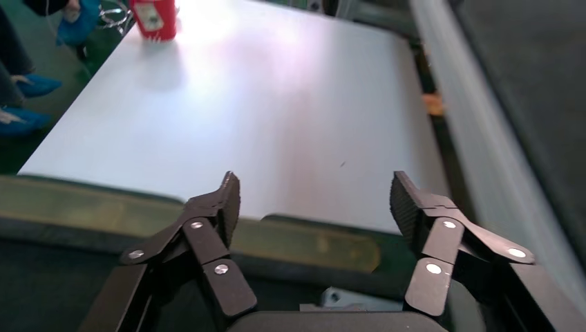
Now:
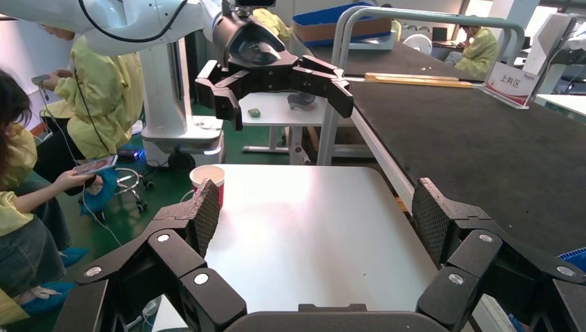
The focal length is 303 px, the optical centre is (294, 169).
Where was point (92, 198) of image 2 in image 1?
[68, 26]
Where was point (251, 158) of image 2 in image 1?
hidden
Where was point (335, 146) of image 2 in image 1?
[360, 5]
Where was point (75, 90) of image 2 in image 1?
out of view
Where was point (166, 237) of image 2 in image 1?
on the gripper
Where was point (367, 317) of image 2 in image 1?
on the gripper
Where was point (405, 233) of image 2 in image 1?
[418, 124]
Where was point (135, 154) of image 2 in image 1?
out of view
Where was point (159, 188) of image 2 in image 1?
hidden
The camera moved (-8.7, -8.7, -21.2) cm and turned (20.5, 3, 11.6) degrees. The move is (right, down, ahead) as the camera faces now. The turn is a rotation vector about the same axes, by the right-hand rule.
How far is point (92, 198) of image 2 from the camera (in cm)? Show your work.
Same point in image 1: (68, 26)
Lens distortion: small
Without the rotation = (68, 26) rotated by (-20.5, -3, -11.6) degrees = (47, 187)
Parallax in x = 47 - 92 = -45 px
Pixels from centre = 47 - 294 = -247 px
Depth = (focal length × move right - pixels from centre × move ahead) / parallax = (303 × (-8.7) - (-247) × (-21.2)) / (-45) = (-2636.1 - 5236.4) / (-45) = -7872.5 / (-45) = 174.9 cm
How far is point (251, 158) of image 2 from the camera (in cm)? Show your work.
Same point in image 1: hidden, so can't triangulate
Depth by eye ≈ 263.6 cm
